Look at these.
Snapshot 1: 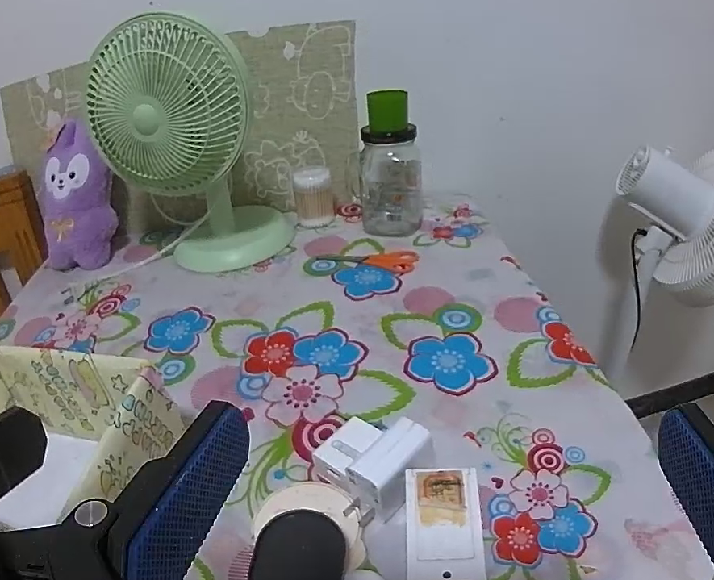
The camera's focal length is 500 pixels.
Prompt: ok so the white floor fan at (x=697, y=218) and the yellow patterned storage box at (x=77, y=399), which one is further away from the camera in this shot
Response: white floor fan

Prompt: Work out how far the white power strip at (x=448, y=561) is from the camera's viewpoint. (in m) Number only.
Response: 0.243

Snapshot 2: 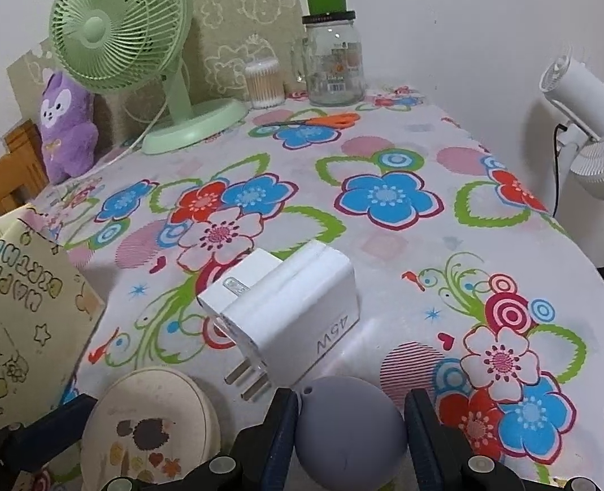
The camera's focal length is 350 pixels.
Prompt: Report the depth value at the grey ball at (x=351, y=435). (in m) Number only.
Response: 0.098

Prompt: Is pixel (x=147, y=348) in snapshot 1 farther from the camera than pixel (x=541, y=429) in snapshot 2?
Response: yes

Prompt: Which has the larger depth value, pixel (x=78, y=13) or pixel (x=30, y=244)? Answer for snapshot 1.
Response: pixel (x=30, y=244)

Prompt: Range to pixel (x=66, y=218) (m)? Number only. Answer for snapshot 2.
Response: 0.385

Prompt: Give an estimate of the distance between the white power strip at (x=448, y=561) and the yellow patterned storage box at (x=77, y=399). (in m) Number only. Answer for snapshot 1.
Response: 0.293

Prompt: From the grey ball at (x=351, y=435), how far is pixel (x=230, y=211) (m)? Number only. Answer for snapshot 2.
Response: 0.223

